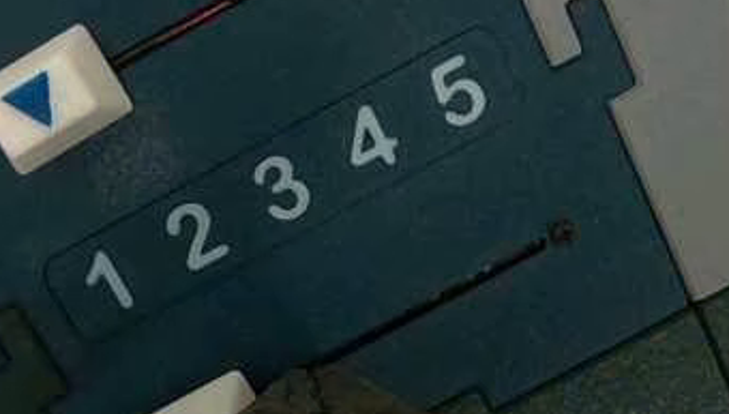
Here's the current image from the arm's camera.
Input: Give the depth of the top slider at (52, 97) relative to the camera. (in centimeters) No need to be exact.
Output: 12cm.
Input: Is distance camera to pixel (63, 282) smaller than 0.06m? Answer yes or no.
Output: No.
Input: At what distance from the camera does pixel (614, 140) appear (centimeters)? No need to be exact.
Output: 15cm.
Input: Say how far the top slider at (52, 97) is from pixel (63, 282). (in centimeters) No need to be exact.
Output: 3cm.
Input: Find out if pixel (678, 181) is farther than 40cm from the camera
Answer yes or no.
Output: No.
